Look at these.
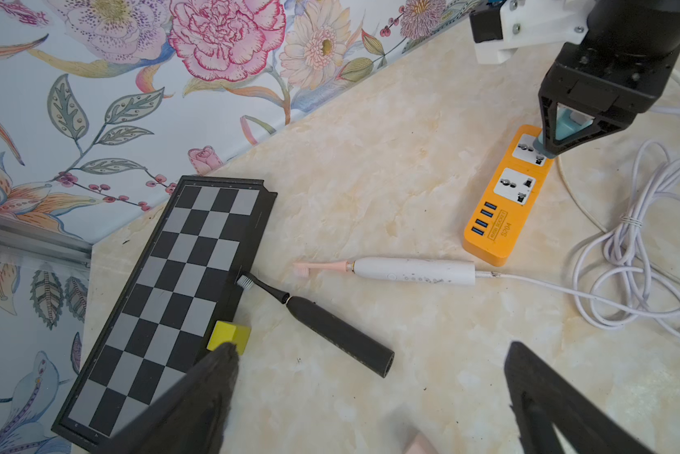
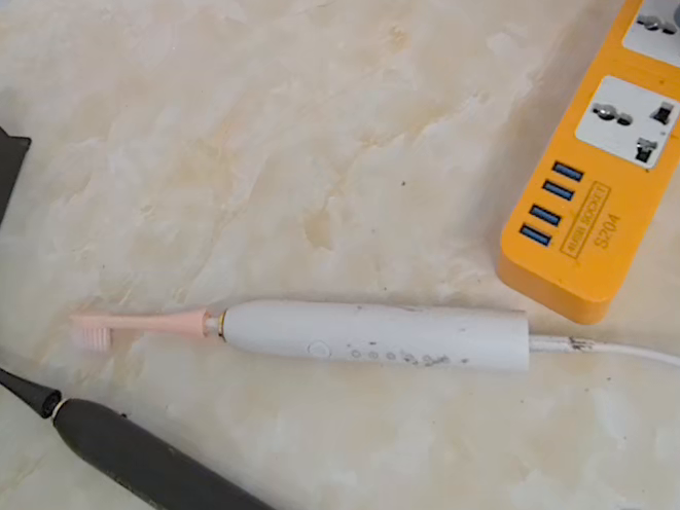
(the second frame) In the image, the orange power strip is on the right.
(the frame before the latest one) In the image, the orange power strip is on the right.
